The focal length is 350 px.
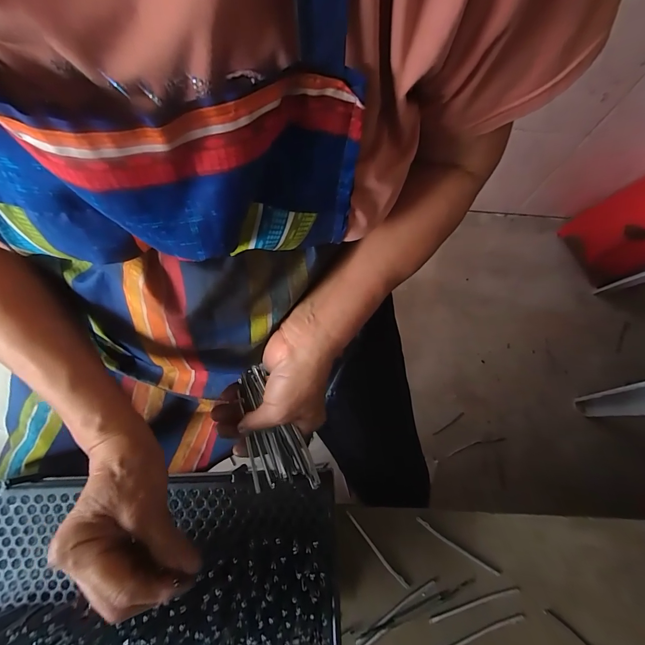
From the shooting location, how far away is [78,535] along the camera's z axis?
0.668 feet

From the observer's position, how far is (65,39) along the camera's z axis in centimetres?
12.2

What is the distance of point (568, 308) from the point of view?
3.417 ft

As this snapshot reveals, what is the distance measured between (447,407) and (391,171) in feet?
2.836

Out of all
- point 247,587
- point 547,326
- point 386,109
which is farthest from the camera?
point 547,326

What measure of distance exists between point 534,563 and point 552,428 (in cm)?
65.2

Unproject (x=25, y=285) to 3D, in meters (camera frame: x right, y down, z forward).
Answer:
(-0.227, -0.027, 0.261)

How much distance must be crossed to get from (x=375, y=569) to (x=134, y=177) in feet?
1.432

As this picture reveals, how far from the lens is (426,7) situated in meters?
0.153

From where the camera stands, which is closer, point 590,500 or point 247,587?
point 247,587

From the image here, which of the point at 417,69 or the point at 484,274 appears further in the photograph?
the point at 484,274

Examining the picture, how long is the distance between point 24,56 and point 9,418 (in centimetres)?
45.6

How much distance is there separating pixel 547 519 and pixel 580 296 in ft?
2.817

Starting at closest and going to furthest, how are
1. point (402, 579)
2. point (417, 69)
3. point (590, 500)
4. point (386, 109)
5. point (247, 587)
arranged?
point (417, 69), point (386, 109), point (247, 587), point (402, 579), point (590, 500)

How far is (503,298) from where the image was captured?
1024 mm

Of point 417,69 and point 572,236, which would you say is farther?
point 572,236

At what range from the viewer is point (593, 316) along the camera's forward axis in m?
1.034

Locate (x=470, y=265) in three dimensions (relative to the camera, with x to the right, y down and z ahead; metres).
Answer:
(0.436, -0.165, 1.075)

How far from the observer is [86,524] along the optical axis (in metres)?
0.208

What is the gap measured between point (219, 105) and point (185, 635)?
355 mm

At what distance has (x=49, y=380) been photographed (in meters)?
0.251

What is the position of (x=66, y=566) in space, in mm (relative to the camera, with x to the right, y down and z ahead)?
(-153, 146, 196)

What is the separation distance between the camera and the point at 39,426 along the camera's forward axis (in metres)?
0.404
